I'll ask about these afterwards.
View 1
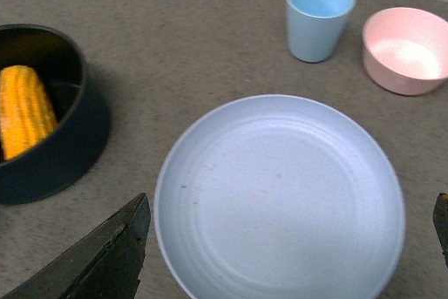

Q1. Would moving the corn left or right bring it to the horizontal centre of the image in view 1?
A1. right

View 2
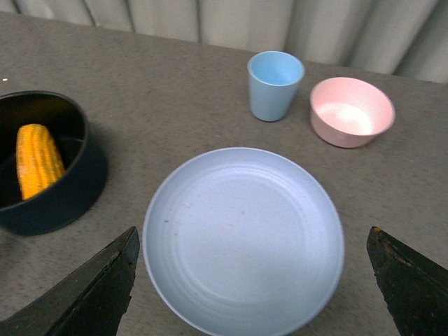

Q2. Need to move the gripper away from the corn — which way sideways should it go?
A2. right

